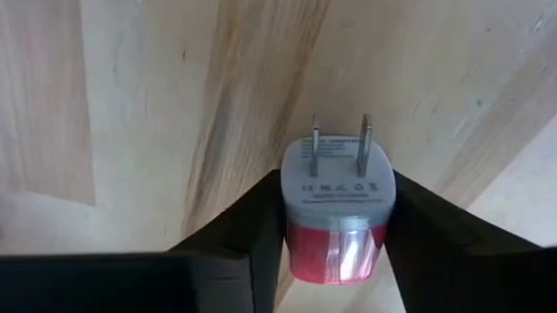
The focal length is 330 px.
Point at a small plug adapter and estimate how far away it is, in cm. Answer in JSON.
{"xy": [338, 207], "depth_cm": 8.2}
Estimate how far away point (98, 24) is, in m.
0.10
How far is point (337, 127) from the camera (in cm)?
11.4
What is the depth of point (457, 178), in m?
0.13
